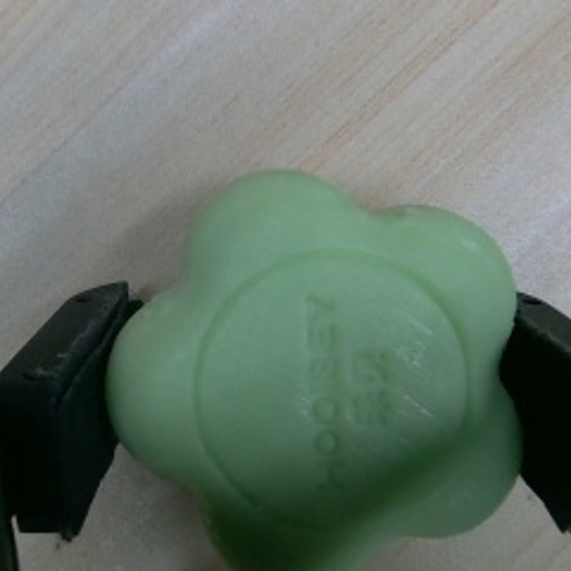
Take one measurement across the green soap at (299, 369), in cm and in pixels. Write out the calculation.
Real size ~ 5.5 cm
Opposite edges: (109, 375), (495, 364)
Size in the image = sqrt((495 - 109)**2 + (375 - 364)**2) = 386 px
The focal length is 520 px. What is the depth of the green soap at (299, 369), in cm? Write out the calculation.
Distance = focal length * real size / size in the image = 520 * 5.5 / 386 = 7.4 cm
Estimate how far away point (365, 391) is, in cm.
7.0
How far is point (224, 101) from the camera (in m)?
0.106
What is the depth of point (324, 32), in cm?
10.6
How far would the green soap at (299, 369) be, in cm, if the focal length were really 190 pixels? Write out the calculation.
Distance = focal length * real size / size in the image = 190 * 5.5 / 386 = 2.7 cm
